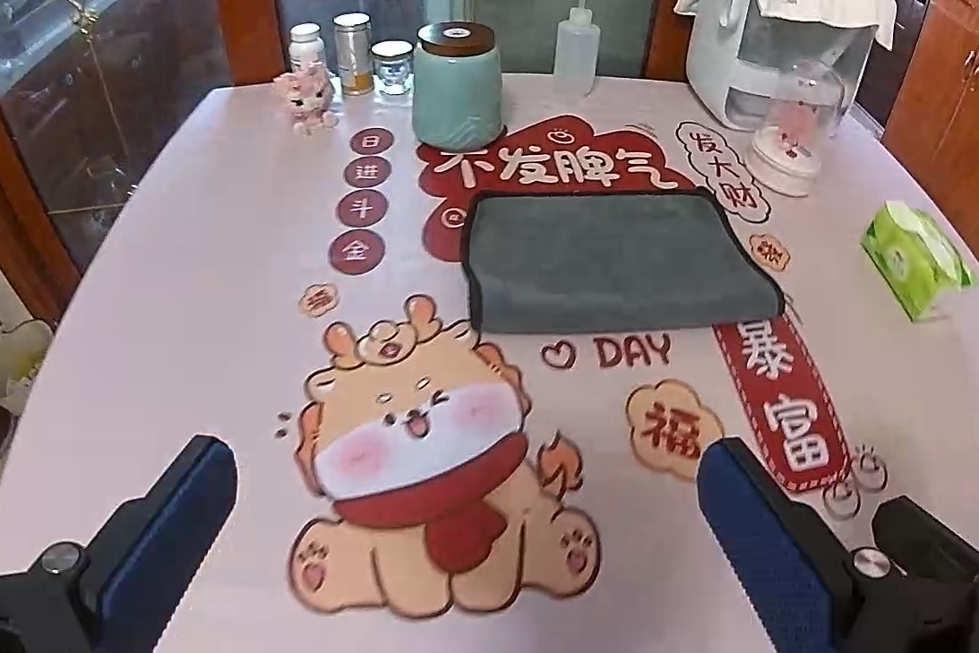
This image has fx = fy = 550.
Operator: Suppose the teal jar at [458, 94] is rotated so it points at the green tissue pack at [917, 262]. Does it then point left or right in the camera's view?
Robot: Right
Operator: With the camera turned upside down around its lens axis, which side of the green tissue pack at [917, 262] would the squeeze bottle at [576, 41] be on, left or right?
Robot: Right
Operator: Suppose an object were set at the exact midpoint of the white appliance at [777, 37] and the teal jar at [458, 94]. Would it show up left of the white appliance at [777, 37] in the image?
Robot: Yes
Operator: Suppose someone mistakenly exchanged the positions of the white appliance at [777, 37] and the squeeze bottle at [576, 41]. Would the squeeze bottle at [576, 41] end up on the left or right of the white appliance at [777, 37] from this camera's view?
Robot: Right
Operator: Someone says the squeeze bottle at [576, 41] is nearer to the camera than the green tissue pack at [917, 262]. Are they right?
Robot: No
